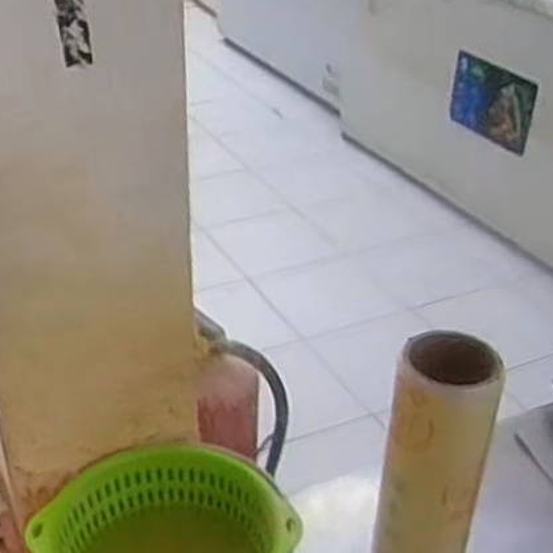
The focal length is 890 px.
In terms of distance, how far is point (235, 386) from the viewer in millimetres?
1083

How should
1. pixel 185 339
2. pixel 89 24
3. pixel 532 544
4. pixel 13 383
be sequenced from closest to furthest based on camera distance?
1. pixel 89 24
2. pixel 13 383
3. pixel 185 339
4. pixel 532 544

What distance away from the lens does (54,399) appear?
2.742ft

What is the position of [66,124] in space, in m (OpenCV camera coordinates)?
(-0.170, -0.122, 0.728)

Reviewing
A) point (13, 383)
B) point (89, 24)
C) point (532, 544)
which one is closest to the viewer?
point (89, 24)

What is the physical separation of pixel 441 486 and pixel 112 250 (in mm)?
368

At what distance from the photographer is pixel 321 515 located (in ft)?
3.396

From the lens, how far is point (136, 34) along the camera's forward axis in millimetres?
719

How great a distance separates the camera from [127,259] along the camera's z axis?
32.03 inches

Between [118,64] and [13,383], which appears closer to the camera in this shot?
[118,64]

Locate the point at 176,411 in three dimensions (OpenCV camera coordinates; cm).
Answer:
(-10.5, 14.1, 92.1)

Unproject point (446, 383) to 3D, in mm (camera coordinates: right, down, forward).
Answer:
(148, 93, 769)

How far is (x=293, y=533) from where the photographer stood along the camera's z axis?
83.5 cm

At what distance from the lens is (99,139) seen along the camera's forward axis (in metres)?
0.746

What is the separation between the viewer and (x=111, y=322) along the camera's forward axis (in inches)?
32.99

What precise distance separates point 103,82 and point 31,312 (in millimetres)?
212

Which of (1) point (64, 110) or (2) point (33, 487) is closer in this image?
(1) point (64, 110)

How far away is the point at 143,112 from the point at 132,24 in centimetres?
7.2

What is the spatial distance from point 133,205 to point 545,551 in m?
0.646

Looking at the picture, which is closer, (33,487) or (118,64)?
(118,64)

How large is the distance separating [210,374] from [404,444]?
1.126 ft

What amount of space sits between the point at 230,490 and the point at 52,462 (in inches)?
7.21

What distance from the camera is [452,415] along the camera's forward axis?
77.3cm
